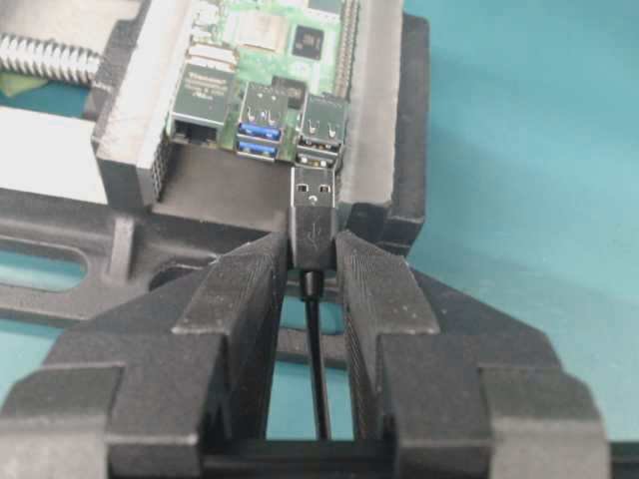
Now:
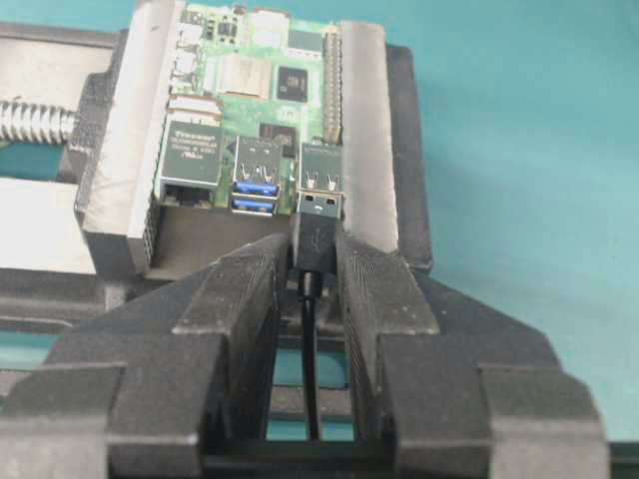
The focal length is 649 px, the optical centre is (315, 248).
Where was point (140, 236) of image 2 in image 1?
[149, 167]
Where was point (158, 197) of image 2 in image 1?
[168, 133]
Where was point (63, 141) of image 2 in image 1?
[88, 80]
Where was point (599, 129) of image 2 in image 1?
[614, 117]
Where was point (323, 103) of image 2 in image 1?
[336, 62]
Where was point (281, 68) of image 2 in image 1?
[298, 27]
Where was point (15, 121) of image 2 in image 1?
[45, 58]
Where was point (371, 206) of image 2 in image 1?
[371, 160]
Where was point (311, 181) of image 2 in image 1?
[312, 128]
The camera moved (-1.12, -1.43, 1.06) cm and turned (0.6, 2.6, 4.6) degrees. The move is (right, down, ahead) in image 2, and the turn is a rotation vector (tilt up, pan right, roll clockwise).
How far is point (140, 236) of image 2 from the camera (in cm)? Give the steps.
Same point in image 1: (149, 167)
Lens distortion: small
With the camera's turn undone = (149, 167) rotated by (-0.6, -2.6, -4.6) degrees = (112, 188)
Parallax in y = 188 − 236 = -48 px
Pixels from centre = 188 − 248 = -60 px
Depth = (focal length × move down − pixels from centre × move ahead) / parallax = (649 × (-1.43) − (-60) × 1.06) / (-48) = (-928.07 − (-63.6)) / (-48) = -864.47 / (-48) = 18.0 cm
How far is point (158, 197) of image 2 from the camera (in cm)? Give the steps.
Same point in image 1: (168, 133)
Lens distortion: small
With the camera's turn undone = (168, 133) rotated by (-0.6, -2.6, -4.6) degrees = (128, 152)
Parallax in y = 152 − 197 = -45 px
Pixels from centre = 152 − 248 = -96 px
Depth = (focal length × move down − pixels from centre × move ahead) / parallax = (649 × (-1.43) − (-96) × 1.06) / (-45) = (-928.07 − (-101.76)) / (-45) = -826.31 / (-45) = 18.4 cm
